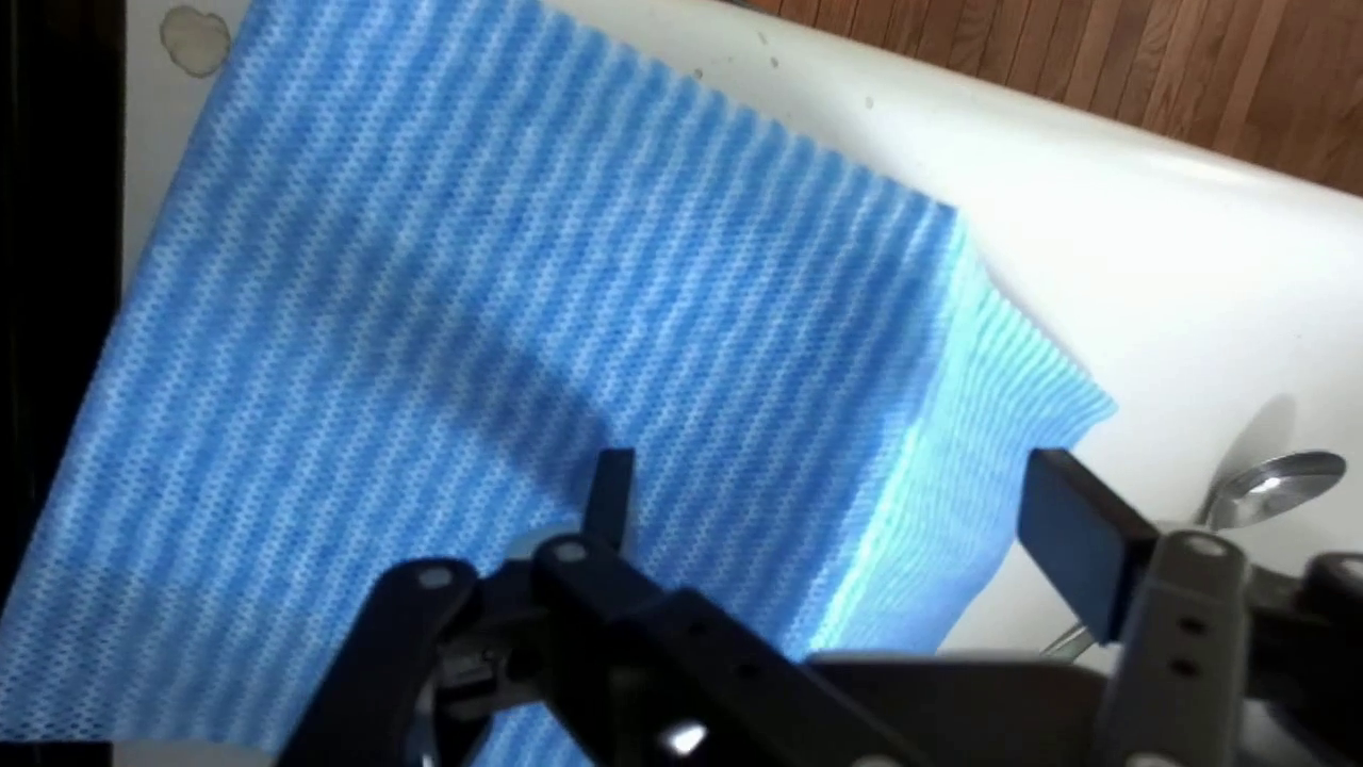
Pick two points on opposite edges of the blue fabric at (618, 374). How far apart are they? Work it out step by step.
True size: about 23.6 cm
Edges: (97, 374), (1082, 374)
Size in the image = 1082 - 97 = 985 px
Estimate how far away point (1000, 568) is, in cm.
25.6
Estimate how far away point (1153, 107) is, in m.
1.287
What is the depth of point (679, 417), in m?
0.158
